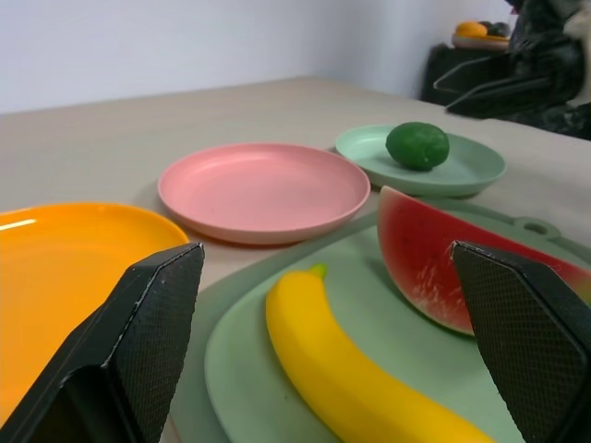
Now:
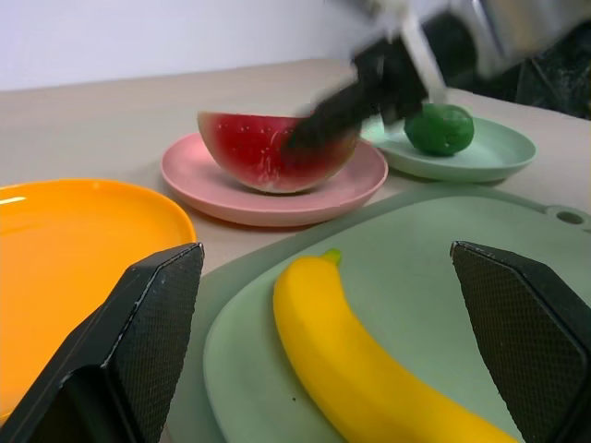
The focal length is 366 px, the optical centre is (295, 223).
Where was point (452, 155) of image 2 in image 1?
[430, 170]
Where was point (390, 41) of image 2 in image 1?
moved
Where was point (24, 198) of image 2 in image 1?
[34, 221]
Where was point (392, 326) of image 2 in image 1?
[373, 331]
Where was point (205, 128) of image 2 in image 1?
moved
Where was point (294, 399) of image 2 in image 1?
[285, 397]
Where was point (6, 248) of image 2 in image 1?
[17, 270]
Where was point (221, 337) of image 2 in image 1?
[219, 345]
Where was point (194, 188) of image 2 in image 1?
[189, 209]
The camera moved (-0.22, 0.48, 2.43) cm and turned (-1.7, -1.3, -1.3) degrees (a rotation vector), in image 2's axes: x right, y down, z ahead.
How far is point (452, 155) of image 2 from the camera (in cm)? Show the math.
Same point in image 1: (430, 170)
Lens distortion: small
With the camera's turn undone = (430, 170) rotated by (1.7, 1.3, 1.3) degrees = (441, 162)
Shift in x = 441 − 452 = -11 px
Pixels from centre = 441 − 295 = 146 px
Depth = (focal length × move right − pixels from centre × move ahead) / shift = (366 × (-0.22) − 146 × 2.43) / (-11) = (-80.52 − 354.78) / (-11) = -435.3 / (-11) = 39.6 cm
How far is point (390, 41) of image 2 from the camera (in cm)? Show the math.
Same point in image 1: it moved, so can't triangulate
Depth by eye ≈ 22.6 cm
